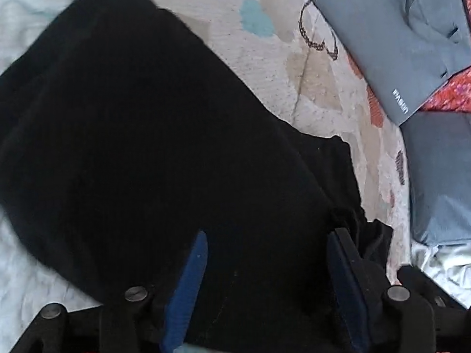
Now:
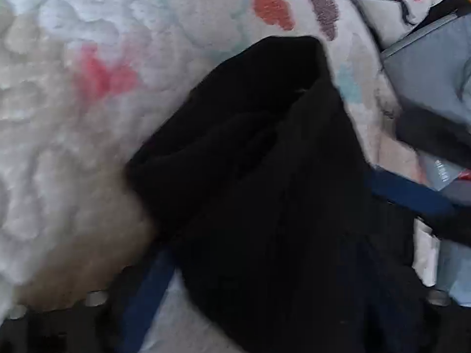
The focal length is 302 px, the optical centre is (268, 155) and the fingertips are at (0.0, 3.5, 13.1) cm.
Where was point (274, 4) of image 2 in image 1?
out of view
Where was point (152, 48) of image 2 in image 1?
out of view
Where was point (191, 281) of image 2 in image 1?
[19, 228]
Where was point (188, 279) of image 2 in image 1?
[15, 226]
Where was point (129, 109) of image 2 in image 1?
out of view
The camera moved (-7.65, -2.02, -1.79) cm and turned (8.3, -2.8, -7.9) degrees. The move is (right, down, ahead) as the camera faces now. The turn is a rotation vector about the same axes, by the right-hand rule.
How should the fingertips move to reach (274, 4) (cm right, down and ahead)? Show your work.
In image 1: out of view, so can't triangulate
Depth ~ 24.3 cm
Right of the camera ~ 0.6 cm
Down from the camera ~ -13.4 cm
Offset = (right, down, depth) - fingertips = (0.6, -13.4, 24.3) - (0.0, 3.5, 13.1) = (0.6, -16.9, 11.2) cm
Would the fingertips close on that exact spot? no
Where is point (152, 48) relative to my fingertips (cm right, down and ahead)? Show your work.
In image 1: out of view, so can't triangulate
Depth ~ 12.7 cm
Right of the camera ~ -5.4 cm
Down from the camera ~ -5.0 cm
Offset = (right, down, depth) - fingertips = (-5.4, -5.0, 12.7) - (0.0, 3.5, 13.1) = (-5.4, -8.5, -0.4) cm
Would the fingertips close on that exact spot? no
